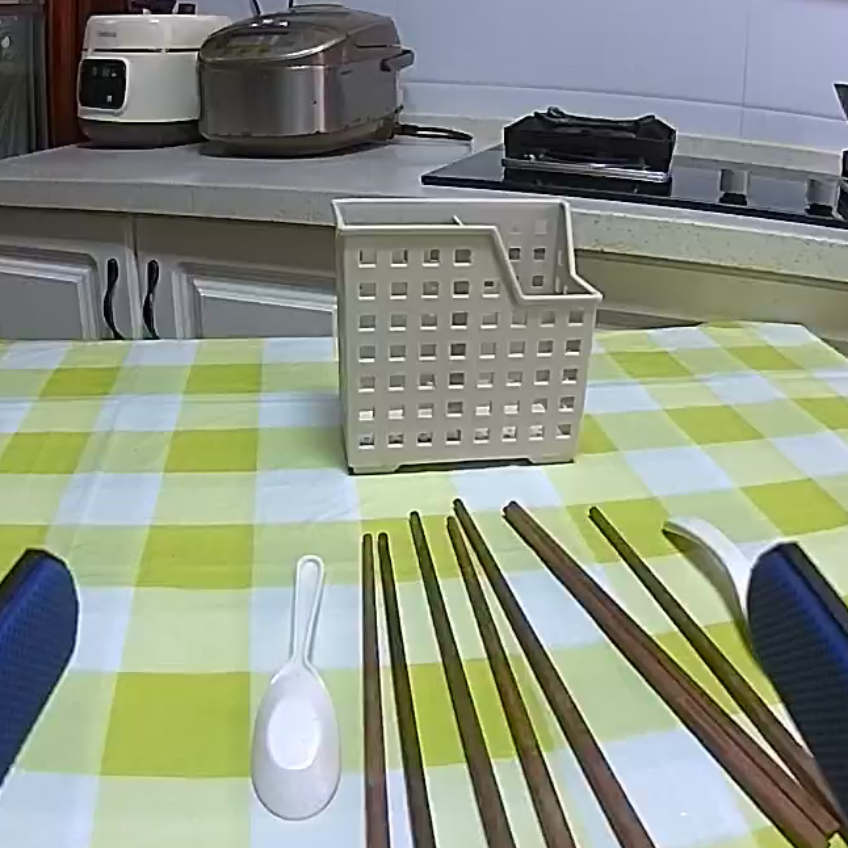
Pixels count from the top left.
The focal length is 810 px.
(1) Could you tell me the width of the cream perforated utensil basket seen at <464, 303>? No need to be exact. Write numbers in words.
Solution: fourteen centimetres
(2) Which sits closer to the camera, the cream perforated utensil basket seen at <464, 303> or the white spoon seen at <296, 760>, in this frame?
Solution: the white spoon
